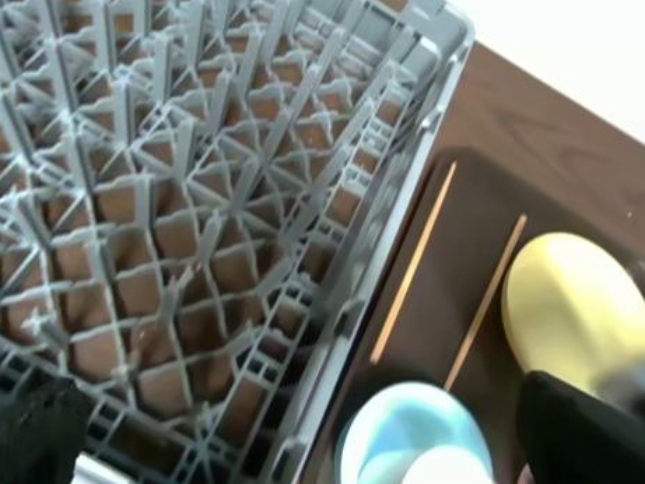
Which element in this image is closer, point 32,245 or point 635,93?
point 32,245

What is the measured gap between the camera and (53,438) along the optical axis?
0.081 meters

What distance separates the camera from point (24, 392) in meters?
0.289

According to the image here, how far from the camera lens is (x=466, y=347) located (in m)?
0.430

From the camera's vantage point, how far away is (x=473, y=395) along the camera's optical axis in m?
0.415

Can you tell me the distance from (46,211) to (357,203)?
0.874 feet

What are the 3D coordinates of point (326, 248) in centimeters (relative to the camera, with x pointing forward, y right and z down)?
(40.7, 0.3, 0.6)

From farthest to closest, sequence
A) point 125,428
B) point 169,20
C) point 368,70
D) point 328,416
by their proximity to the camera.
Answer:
point 368,70 → point 169,20 → point 328,416 → point 125,428

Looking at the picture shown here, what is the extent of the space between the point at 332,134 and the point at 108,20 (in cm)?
22.7

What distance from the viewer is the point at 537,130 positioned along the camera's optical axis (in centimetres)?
58.3

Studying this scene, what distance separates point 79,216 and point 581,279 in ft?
1.635

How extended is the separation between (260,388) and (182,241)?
5.21 inches

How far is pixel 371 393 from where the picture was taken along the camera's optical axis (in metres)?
0.382

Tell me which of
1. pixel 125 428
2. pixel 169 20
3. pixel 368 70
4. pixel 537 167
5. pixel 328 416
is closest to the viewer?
pixel 125 428

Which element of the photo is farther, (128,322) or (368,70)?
(368,70)

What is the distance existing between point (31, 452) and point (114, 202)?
0.310 metres

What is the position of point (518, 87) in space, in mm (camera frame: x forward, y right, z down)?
(600, 251, -200)

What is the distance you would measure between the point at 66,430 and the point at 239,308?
279 mm

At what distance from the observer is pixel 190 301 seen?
0.354 meters

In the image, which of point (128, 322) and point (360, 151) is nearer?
point (128, 322)

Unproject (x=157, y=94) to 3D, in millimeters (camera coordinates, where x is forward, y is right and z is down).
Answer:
(390, -146, -130)

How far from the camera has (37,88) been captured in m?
0.354

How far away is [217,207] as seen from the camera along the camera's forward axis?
0.380m
